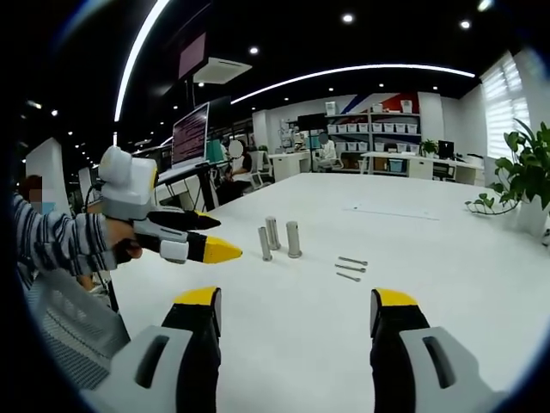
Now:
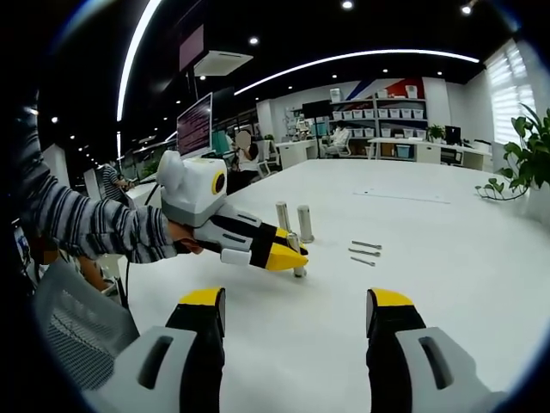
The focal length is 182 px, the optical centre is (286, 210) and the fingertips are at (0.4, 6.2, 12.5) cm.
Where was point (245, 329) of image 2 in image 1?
[239, 336]
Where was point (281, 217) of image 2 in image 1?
[270, 232]
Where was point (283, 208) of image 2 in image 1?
[272, 223]
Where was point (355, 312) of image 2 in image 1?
[340, 325]
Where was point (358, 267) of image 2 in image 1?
[344, 282]
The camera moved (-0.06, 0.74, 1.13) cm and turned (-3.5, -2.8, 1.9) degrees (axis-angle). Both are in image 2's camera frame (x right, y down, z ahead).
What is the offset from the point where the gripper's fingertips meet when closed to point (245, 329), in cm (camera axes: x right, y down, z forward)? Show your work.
Match in image 1: (239, 336)
Lens distortion: too large to triangulate
Estimated depth ~ 17.0 cm
Right of the camera ~ -4.6 cm
Down from the camera ~ 13.4 cm
Offset = (right, down, depth) - fingertips = (-4.6, 13.4, 17.0) - (0.4, 6.2, 12.5) = (-5.0, 7.2, 4.5) cm
Would the fingertips close on that exact spot? no
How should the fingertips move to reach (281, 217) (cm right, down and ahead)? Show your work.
Match in image 1: (270, 232)
Lens distortion: small
Corrected for the turn = (270, 232) rotated by (3.5, 2.8, -1.9) degrees = (280, 221)
Shift in y = 221 - 217 = 4 px, too small to triangulate
Estimated depth ~ 33.9 cm
Right of the camera = (x - centre x) * depth / focal length = (281 - 286) * 33.9 / 182 = -0.9 cm
Down from the camera = (y - centre y) * depth / focal length = (217 - 210) * 33.9 / 182 = 1.3 cm
Offset = (right, down, depth) - fingertips = (-0.9, 1.3, 33.9) - (0.4, 6.2, 12.5) = (-1.3, -4.9, 21.4) cm
Would the fingertips close on that exact spot? no
